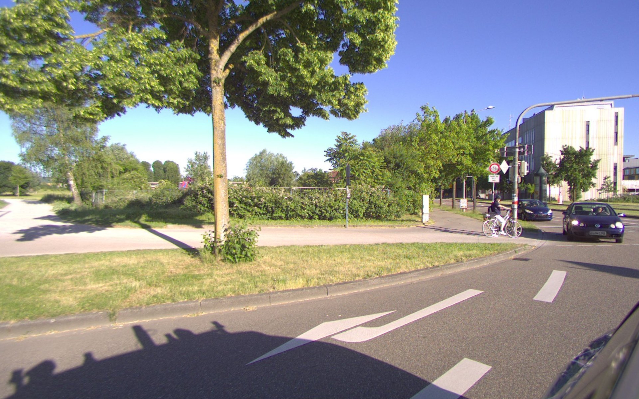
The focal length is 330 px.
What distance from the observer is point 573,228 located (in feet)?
41.6

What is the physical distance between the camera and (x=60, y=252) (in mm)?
7741

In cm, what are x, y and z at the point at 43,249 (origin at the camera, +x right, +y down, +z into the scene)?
(-681, 118, 808)

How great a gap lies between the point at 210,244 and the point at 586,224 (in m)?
13.2

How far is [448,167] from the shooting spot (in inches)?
1222

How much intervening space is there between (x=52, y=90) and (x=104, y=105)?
0.98 meters

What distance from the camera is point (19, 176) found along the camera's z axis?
58.5 m

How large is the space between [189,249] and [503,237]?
11.3m

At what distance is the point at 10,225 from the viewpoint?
489 inches

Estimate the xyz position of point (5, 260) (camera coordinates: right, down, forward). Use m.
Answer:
(-6.64, 1.24, 6.93)

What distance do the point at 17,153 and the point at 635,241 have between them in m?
39.7

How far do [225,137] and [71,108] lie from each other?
269cm

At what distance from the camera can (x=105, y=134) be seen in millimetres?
29983

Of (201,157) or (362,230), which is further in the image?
(201,157)

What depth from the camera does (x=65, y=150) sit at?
2846 cm

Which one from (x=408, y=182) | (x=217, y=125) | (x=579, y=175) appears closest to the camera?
(x=217, y=125)

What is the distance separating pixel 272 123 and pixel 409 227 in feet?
31.8

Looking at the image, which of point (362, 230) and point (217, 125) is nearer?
point (217, 125)

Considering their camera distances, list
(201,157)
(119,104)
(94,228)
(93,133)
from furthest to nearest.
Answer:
1. (201,157)
2. (93,133)
3. (94,228)
4. (119,104)

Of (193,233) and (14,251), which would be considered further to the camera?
(193,233)

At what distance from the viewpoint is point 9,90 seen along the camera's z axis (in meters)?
4.78

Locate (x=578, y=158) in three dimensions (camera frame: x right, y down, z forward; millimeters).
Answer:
(47129, -7151, 60703)

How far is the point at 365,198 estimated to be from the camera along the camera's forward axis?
2017 cm
